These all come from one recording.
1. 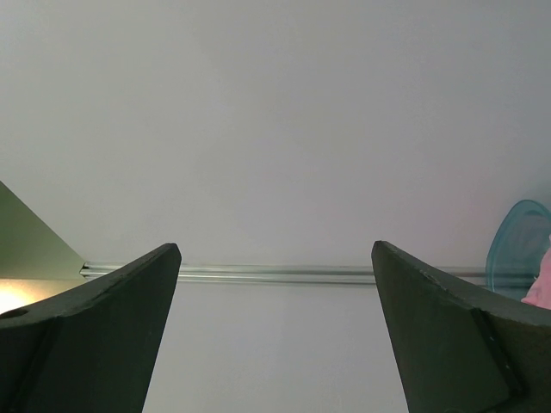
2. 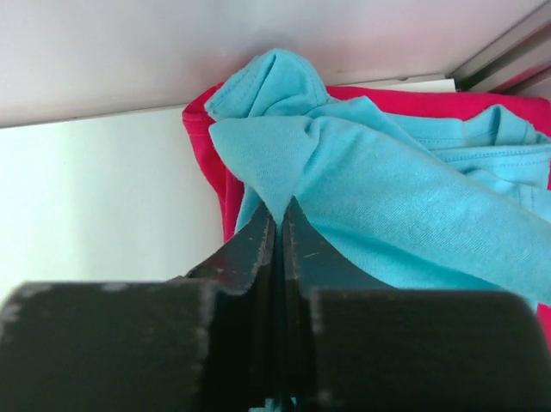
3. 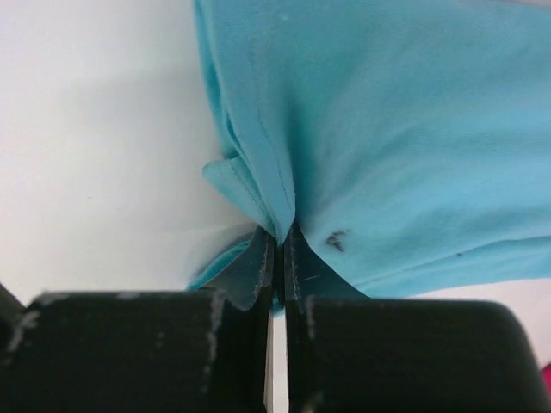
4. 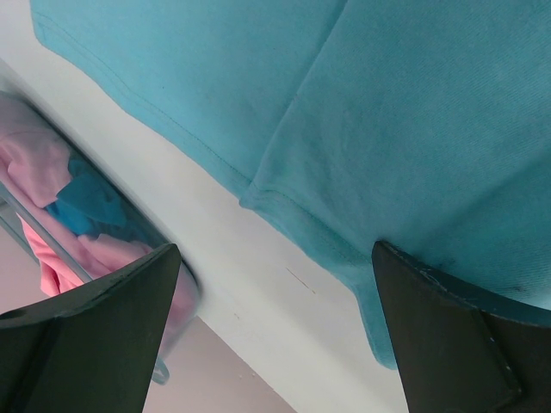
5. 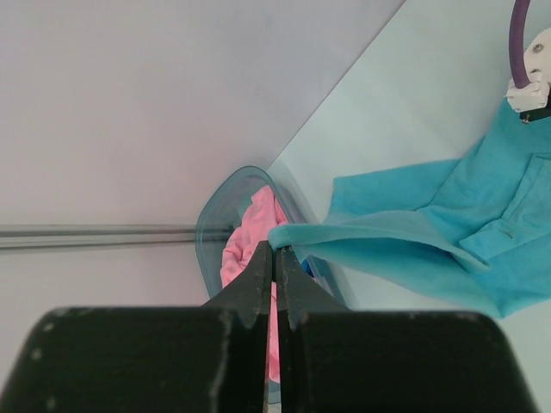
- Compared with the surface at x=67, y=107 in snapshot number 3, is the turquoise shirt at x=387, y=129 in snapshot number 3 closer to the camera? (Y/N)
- N
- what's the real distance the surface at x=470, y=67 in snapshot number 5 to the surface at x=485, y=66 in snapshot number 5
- My estimate is 15 millimetres.
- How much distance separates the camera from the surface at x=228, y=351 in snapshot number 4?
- Estimated at 421 millimetres.
